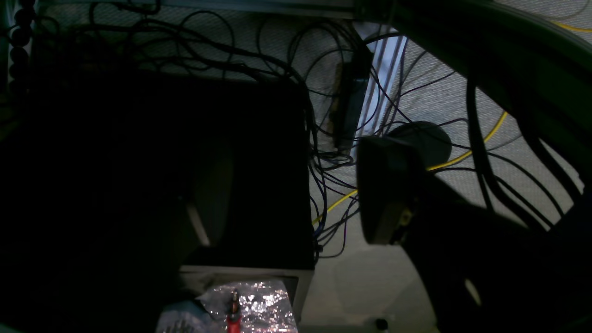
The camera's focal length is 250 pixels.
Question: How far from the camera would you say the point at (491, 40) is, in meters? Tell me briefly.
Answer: The distance between the lens and the point at (491, 40) is 0.219 m.

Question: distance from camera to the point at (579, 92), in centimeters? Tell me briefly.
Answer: The point at (579, 92) has a depth from the camera of 15.6 cm.

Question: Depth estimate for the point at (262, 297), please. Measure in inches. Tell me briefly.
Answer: From the viewpoint of this photo, the point at (262, 297) is 10.6 in away.

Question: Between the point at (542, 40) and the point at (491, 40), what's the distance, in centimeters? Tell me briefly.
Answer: The straight-line distance between the point at (542, 40) and the point at (491, 40) is 4.4 cm.

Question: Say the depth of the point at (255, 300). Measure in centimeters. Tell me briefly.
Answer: From the lens, the point at (255, 300) is about 27.1 cm away.

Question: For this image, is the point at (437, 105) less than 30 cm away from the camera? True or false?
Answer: False.

